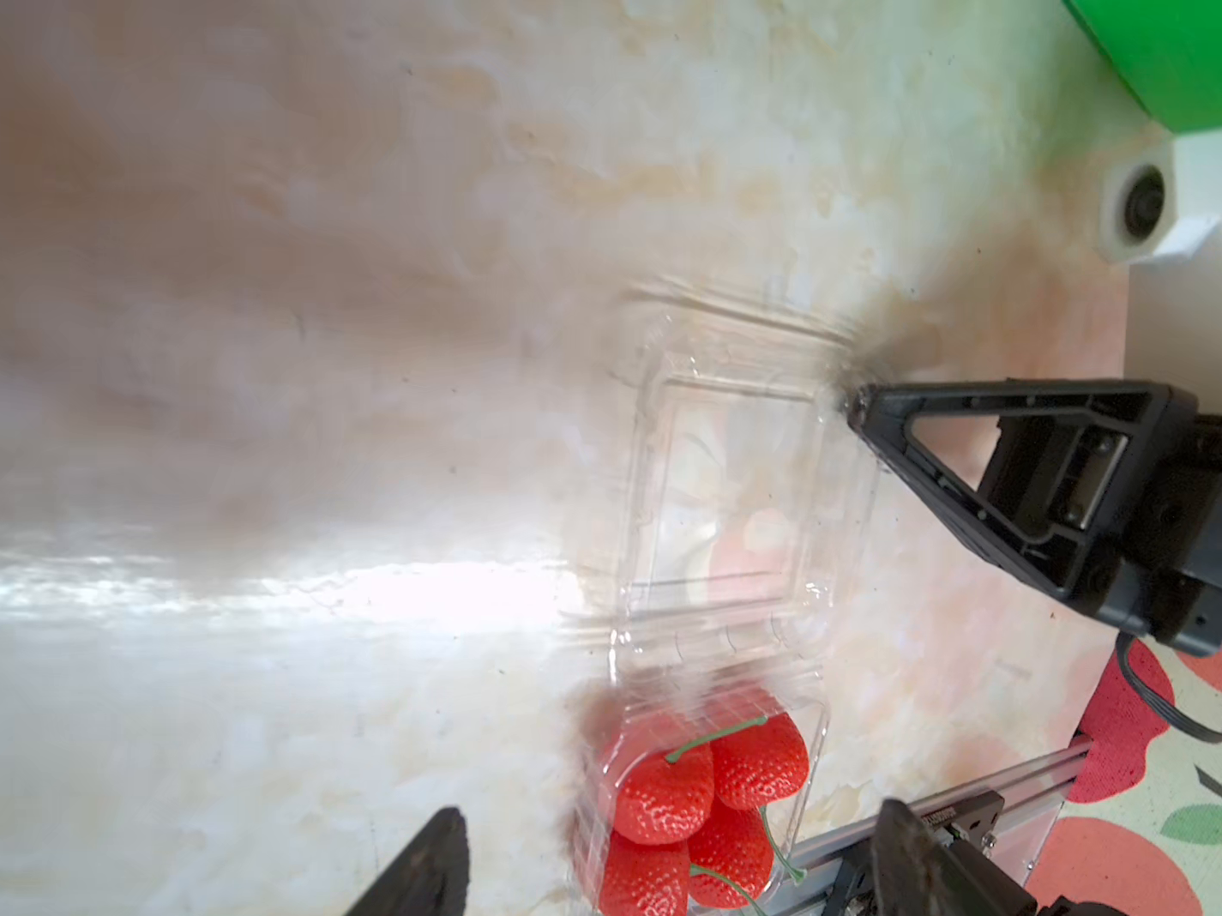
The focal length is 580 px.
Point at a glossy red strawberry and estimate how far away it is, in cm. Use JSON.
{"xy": [647, 873], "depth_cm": 18.7}
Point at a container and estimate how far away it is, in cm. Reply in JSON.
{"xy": [750, 480], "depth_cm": 20.2}
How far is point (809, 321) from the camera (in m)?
0.194
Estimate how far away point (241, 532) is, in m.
0.124
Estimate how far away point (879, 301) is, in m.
0.209
